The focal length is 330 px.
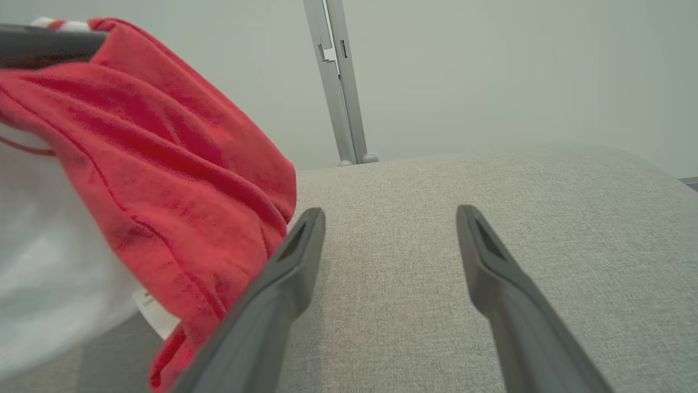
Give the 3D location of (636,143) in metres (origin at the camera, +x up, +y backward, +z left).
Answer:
(0.122, -0.694, -0.655)

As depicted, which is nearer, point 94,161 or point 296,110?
point 94,161

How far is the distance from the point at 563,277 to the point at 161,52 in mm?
283

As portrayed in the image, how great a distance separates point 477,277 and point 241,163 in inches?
4.94

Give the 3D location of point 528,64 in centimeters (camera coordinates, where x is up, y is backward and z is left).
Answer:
(26.9, -64.3, -36.5)

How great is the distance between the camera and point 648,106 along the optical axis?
64.8 centimetres

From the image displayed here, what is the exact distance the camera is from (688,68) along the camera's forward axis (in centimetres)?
59.5

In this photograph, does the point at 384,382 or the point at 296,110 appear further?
the point at 296,110

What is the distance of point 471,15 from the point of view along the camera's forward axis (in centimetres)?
61.2

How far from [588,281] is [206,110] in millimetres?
268

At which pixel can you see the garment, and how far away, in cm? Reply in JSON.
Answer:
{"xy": [171, 151], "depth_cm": 13.9}

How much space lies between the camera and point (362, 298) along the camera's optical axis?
0.827 ft

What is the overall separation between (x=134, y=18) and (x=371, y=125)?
0.52 meters

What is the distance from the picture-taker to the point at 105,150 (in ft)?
0.41

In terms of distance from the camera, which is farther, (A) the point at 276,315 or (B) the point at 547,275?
(B) the point at 547,275

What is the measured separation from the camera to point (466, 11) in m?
0.61

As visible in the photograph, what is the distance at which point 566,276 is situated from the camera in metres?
0.23

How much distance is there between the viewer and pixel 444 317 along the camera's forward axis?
0.23 meters
